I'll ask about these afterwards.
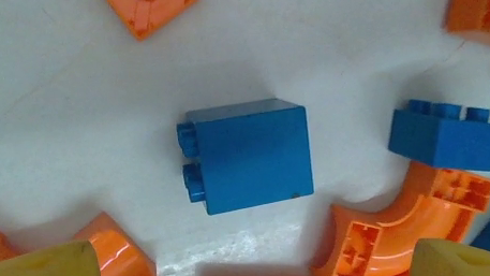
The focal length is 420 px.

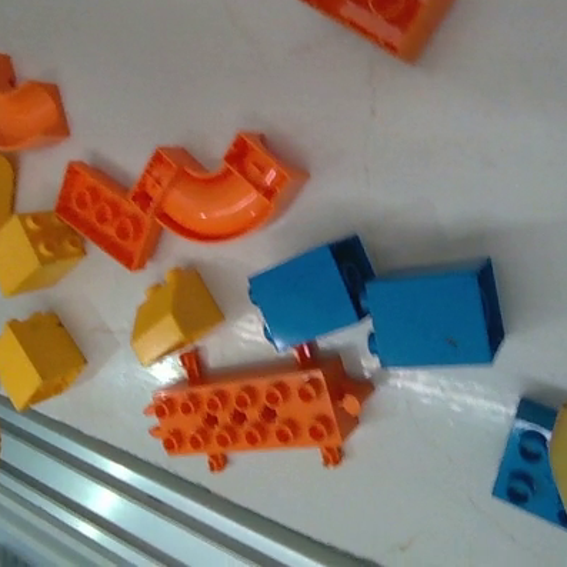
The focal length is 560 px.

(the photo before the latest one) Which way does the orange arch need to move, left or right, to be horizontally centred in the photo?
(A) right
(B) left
B
